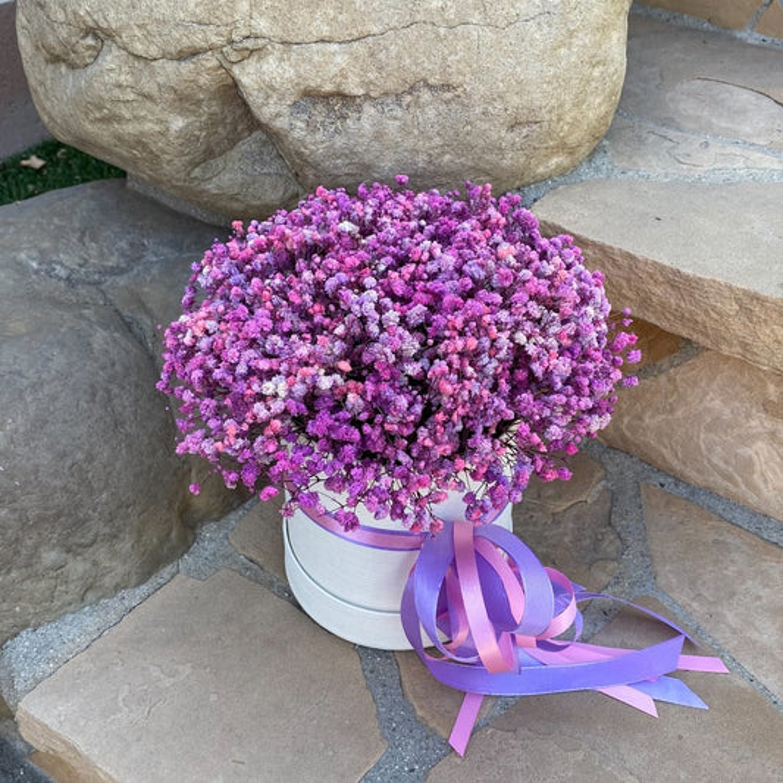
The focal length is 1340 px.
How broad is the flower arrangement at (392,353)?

approx. 34.5 cm

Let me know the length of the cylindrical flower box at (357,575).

approx. 18.8 cm

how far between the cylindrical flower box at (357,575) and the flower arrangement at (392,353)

approx. 23.1 cm

